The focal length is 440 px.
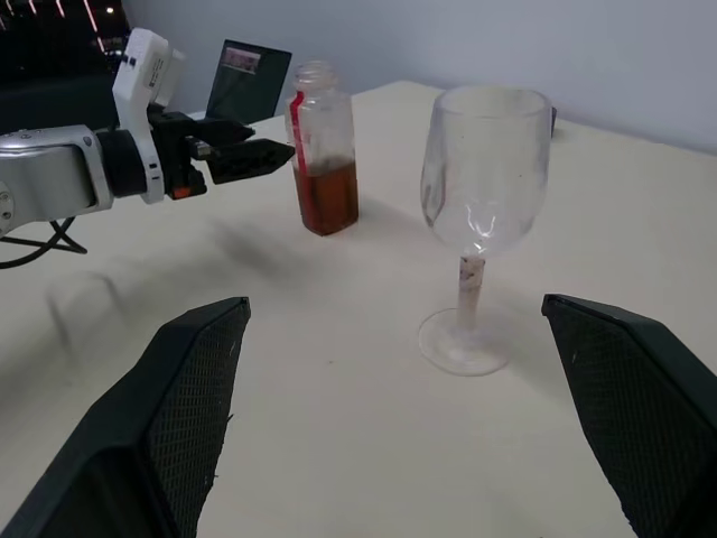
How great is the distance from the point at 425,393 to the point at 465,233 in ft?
0.363

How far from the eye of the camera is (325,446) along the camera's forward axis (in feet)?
0.837

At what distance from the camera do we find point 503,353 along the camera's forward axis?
11.85 inches

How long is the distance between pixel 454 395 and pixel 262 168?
23.5 centimetres

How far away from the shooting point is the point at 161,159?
0.322 m

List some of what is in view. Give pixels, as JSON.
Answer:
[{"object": "wine glass", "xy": [482, 212]}]

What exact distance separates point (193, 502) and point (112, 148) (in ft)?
0.988

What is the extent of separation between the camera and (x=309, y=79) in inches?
14.39

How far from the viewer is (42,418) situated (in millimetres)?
287

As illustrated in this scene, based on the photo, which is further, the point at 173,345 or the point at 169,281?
the point at 169,281

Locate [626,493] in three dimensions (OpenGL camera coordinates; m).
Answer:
(0.046, -0.038, -0.073)

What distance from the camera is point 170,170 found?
329 mm

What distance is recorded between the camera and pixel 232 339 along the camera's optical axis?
0.091m

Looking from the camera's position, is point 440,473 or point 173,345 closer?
point 173,345

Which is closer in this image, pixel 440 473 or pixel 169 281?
pixel 440 473

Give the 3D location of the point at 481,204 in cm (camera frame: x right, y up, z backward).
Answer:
(6.3, 3.2, -21.6)

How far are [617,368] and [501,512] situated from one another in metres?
0.180

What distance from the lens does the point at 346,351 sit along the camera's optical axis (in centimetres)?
31.3
